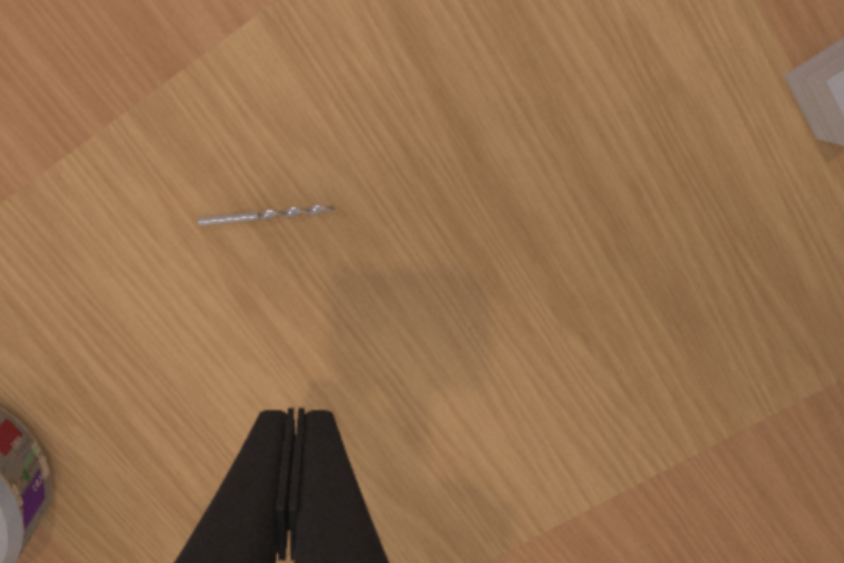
Q1. Estimate the sideways and vertical offset of the spot at <292, 47> from the gripper's line of sight. I need it in inches. Round it.
A1. left: 0 inches, up: 3 inches

Q2. Is it a move to the right to line the TCP up with the spot at <90, 373>? Reply YES or NO.
A2. NO

Q3. How much more forward travel do the fingers need to be level with the drill bit in inches? Round it.
A3. about 4 inches

Q4. Along the tool's pointing axis, how far past the tip is the spot at <90, 373> in inches? Round it.
A4. about 4 inches

Q5. Figure out whether the drill bit lies left or right of the hand.
A5. left

